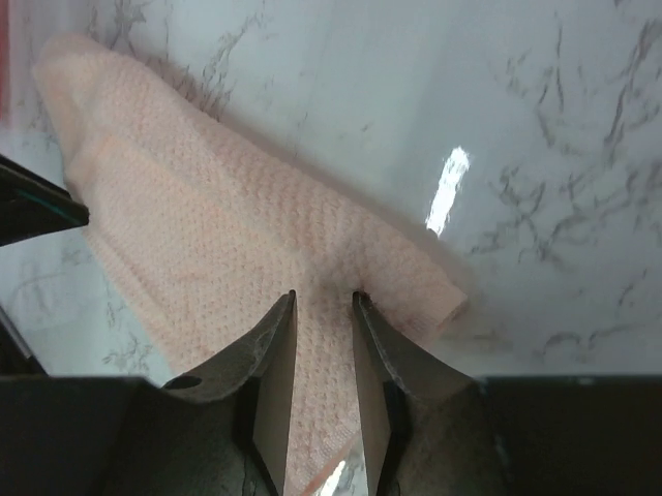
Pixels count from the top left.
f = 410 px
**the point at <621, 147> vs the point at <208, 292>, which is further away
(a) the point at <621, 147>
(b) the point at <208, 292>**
b

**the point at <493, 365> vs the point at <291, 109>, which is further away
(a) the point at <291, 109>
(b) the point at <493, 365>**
a

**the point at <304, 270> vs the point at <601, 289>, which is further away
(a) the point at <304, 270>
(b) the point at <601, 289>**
a

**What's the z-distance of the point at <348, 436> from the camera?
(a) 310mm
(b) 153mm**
b

